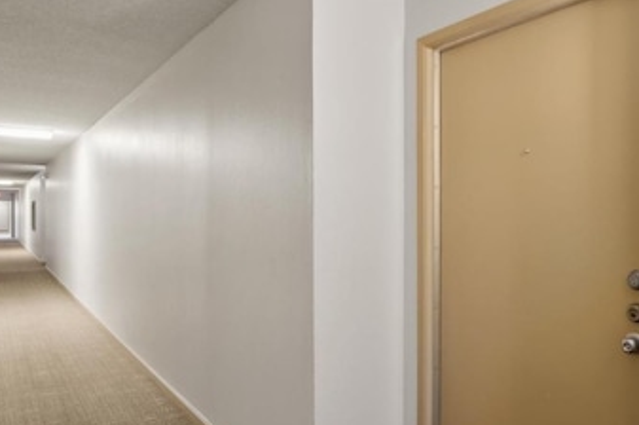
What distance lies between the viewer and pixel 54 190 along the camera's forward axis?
35.9 feet

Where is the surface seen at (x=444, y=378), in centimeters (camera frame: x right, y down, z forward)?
(60, 79, 228)

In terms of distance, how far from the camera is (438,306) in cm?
231

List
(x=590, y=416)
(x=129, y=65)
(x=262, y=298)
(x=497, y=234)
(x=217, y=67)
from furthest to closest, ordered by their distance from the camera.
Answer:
1. (x=129, y=65)
2. (x=217, y=67)
3. (x=262, y=298)
4. (x=497, y=234)
5. (x=590, y=416)

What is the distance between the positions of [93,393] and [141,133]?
228 cm

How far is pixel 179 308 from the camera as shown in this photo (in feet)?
12.4

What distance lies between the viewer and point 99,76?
4541mm

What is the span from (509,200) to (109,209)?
519cm

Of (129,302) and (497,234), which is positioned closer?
(497,234)

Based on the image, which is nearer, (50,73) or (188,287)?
(188,287)

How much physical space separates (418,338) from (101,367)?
3.50 metres

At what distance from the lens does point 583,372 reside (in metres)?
1.69

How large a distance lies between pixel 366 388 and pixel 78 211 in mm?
6981

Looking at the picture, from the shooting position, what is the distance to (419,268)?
2.32 meters

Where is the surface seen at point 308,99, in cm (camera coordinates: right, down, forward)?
(-4, -50, 220)

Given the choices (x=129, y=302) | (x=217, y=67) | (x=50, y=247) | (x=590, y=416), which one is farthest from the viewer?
(x=50, y=247)

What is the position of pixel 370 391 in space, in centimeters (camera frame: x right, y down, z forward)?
(26, 86, 233)

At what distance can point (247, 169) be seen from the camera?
2.75 m

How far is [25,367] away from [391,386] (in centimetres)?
378

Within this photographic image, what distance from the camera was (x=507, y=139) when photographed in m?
1.96

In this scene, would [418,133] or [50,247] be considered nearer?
[418,133]

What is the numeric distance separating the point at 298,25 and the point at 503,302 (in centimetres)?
153

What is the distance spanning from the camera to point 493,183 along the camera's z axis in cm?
202
